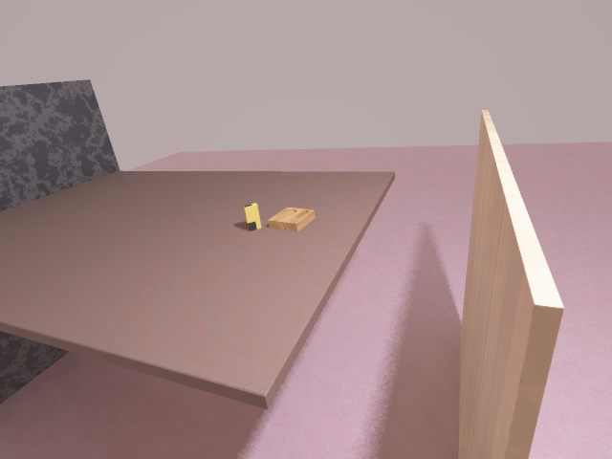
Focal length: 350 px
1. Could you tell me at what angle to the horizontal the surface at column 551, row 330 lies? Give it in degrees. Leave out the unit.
90
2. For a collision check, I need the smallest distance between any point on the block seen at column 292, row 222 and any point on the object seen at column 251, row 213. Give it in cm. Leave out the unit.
2
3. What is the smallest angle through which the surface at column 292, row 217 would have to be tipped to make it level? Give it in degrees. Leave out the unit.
3
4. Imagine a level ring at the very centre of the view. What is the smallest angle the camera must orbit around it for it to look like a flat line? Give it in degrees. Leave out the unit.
24
